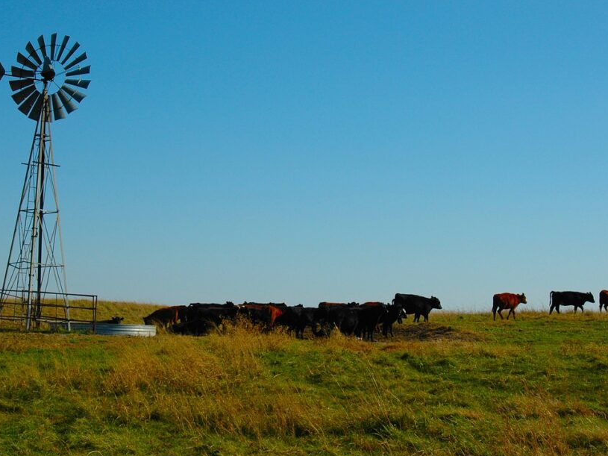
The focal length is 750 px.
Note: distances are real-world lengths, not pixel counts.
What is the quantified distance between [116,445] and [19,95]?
24.6 metres

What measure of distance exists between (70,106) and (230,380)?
21.8 m

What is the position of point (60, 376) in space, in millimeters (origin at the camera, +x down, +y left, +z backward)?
(3130, 5123, -15526)

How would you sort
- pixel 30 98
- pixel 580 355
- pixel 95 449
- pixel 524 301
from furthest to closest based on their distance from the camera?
pixel 524 301 > pixel 30 98 > pixel 580 355 > pixel 95 449

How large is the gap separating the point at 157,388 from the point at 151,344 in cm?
554

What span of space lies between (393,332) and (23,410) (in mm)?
19920

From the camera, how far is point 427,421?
12.9 metres

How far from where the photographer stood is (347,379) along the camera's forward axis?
16.0 metres

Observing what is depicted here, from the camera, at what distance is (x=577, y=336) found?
26.0m

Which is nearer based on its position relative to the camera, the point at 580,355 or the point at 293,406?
the point at 293,406

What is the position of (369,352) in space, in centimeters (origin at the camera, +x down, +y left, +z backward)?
(314, -165, -1895)

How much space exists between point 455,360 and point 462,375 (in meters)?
1.39

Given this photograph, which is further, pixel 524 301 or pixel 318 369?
pixel 524 301

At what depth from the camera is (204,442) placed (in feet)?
40.0

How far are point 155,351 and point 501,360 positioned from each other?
8549mm

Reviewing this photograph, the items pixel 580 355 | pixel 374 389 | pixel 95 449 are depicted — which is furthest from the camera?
pixel 580 355

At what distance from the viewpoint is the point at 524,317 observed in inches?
1475

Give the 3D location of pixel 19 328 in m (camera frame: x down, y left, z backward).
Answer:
(3.92, 11.13, -28.78)

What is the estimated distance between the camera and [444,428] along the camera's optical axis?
493 inches

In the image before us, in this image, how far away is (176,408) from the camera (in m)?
13.7

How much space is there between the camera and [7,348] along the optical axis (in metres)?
19.3

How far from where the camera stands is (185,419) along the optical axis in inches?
521

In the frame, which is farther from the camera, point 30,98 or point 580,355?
point 30,98
